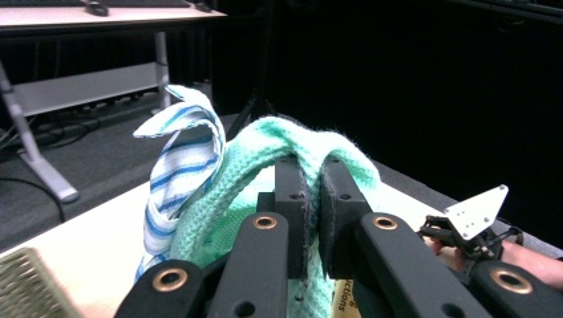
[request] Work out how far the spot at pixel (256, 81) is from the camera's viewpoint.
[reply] 1688 millimetres
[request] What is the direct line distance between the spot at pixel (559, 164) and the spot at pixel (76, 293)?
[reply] 1376 millimetres
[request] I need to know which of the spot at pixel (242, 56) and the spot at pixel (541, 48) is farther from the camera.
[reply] the spot at pixel (242, 56)
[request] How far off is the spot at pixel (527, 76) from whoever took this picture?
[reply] 954 millimetres
